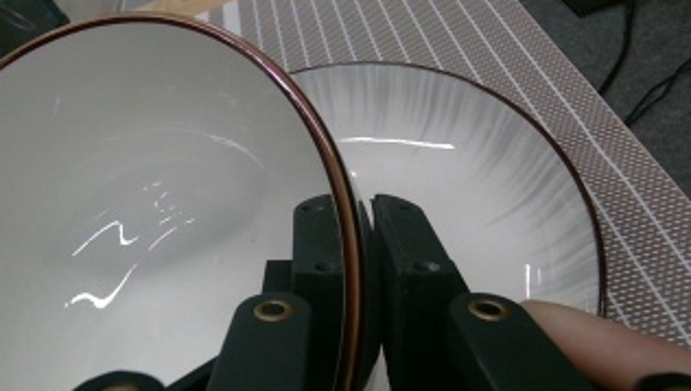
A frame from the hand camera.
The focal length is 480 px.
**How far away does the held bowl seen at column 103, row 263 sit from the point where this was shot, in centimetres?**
About 17.2 centimetres.

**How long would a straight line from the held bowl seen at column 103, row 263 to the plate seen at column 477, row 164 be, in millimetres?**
About 145 millimetres.

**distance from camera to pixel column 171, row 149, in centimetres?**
About 16.4 centimetres.

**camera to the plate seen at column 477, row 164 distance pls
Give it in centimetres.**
About 18.3 centimetres.

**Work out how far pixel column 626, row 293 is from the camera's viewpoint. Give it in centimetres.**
About 15.7 centimetres.

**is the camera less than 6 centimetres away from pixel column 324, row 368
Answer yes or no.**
No.

